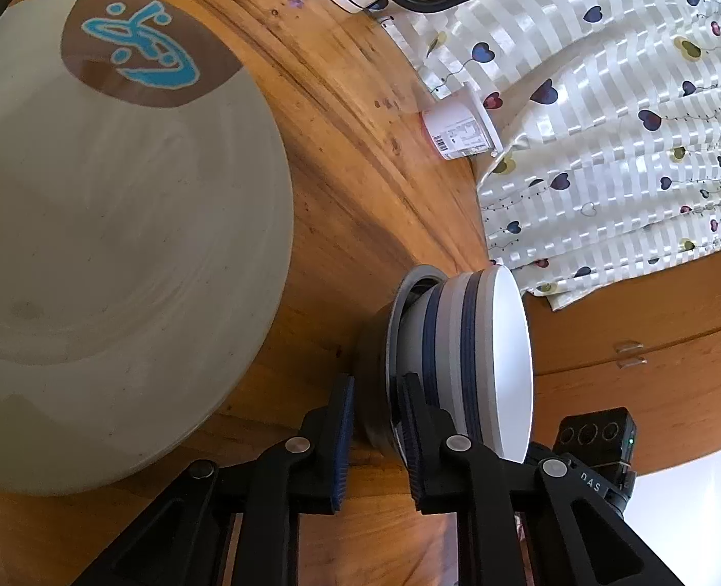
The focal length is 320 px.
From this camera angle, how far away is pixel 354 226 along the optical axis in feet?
0.65

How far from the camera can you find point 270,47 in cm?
16.0

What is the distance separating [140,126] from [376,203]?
0.18m

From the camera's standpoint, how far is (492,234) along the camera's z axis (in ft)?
3.22

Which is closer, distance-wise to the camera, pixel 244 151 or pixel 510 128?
pixel 244 151

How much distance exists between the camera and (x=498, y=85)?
1.699 ft

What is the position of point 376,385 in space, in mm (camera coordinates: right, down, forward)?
(7, 40, 133)

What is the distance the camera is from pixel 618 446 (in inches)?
6.84

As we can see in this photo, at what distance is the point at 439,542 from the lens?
0.637 ft

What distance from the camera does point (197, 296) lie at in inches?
2.88

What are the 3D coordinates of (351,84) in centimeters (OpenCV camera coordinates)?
(-1.0, -19.2, 24.4)

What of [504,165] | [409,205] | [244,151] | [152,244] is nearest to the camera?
[152,244]

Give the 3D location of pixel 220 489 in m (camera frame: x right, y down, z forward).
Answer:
(-0.038, 0.051, 0.066)

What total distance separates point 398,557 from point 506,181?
0.79 meters

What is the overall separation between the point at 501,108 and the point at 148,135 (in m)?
0.71

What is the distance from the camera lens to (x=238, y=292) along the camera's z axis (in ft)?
0.27

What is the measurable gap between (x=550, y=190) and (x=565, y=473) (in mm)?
942

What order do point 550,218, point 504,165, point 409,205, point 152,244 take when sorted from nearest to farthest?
point 152,244, point 409,205, point 504,165, point 550,218

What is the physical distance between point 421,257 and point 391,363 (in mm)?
155

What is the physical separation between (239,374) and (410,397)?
6.2 cm

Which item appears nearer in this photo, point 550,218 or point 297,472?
point 297,472

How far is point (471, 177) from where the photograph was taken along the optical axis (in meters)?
0.61

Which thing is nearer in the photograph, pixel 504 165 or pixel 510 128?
pixel 510 128
